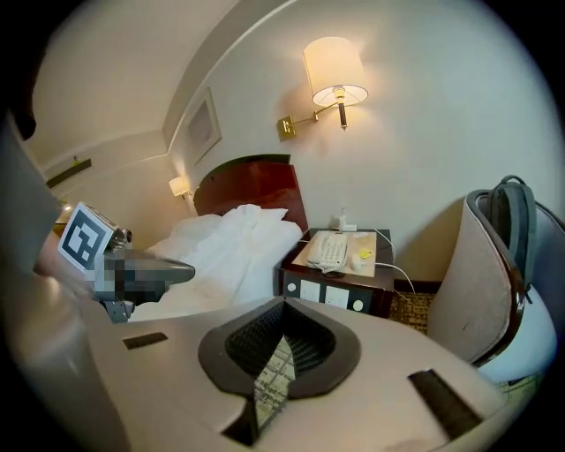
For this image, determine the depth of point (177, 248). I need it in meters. About 0.897 m
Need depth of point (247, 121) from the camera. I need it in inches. About 33.0 in
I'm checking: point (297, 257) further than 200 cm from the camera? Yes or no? No
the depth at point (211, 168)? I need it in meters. About 1.340 m
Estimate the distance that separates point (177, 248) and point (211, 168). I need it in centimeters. About 96.0 cm
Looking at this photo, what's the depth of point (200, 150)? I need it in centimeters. About 132.4 cm
